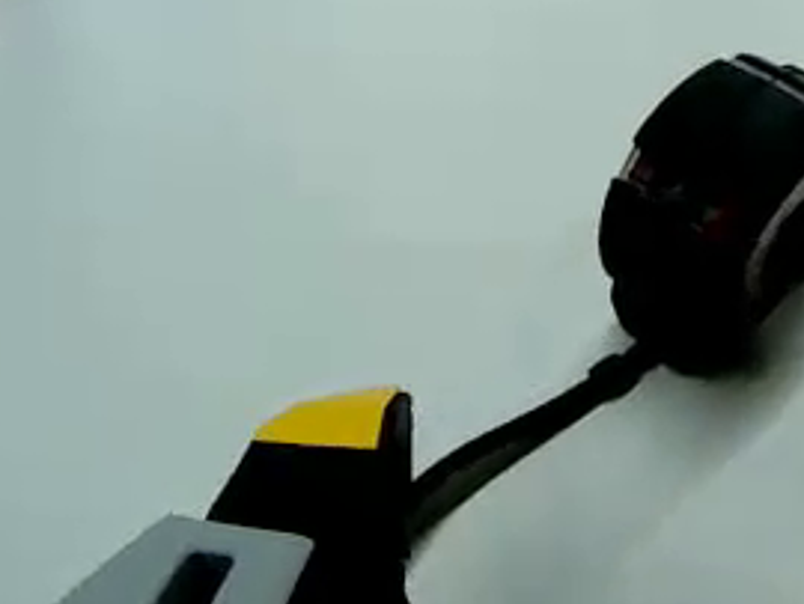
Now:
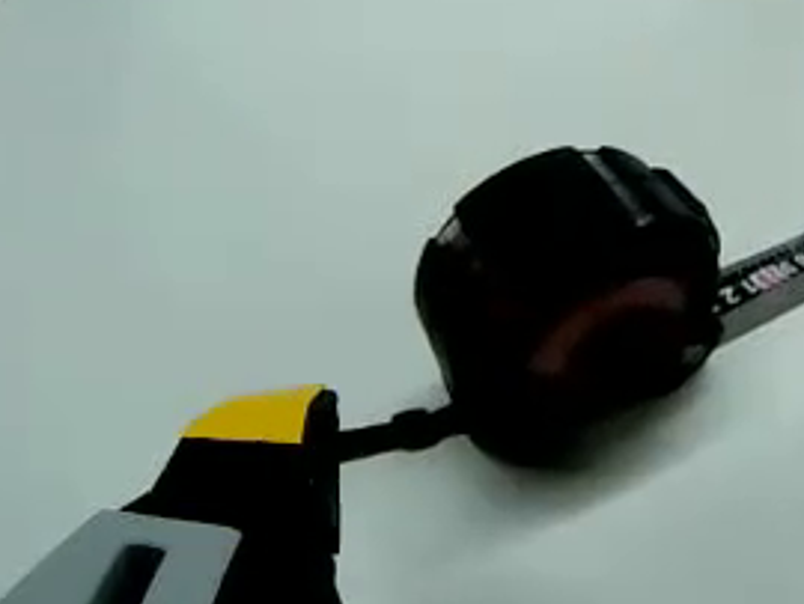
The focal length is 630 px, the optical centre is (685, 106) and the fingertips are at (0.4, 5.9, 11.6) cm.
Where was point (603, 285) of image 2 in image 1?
[796, 176]
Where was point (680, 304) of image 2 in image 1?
out of view
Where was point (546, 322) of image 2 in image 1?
[755, 224]
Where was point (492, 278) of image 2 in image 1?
[694, 198]
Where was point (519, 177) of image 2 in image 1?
[692, 96]
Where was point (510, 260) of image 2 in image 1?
[708, 175]
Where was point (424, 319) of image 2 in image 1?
[605, 263]
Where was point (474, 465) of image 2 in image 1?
[674, 395]
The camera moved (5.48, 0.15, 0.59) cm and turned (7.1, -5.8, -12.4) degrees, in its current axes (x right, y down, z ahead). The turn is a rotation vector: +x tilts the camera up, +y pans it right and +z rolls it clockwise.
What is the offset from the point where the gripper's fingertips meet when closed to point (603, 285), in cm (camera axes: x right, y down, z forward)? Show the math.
Match in image 1: (796, 176)
Lens distortion: small
With the camera's turn undone = (796, 176) rotated by (-7.1, 5.8, 12.4) degrees = (839, 289)
Disparity in x = 839 − 603 = 236 px
Pixels from centre = 839 − 685 = 154 px
Depth = (focal length × move right − pixels from centre × move ahead) / disparity = (630 × 5.48 − 154 × 0.59) / 236 = (3452.4 − 90.86) / 236 = 3361.54 / 236 = 14.2 cm
Right of the camera ≈ -1.9 cm
Down from the camera ≈ 4.2 cm
Offset = (right, down, depth) − fingertips = (-1.9, 4.2, 14.2) − (0.4, 5.9, 11.6) = (-2.3, -1.7, 2.6) cm
Between the fingers? no
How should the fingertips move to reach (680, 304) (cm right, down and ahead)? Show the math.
Match in image 1: out of view, so can't triangulate
Depth by eye ≈ 16.6 cm
Right of the camera ≈ -0.1 cm
Down from the camera ≈ 5.4 cm
Offset = (right, down, depth) − fingertips = (-0.1, 5.4, 16.6) − (0.4, 5.9, 11.6) = (-0.5, -0.5, 5.0) cm
Between the fingers? no
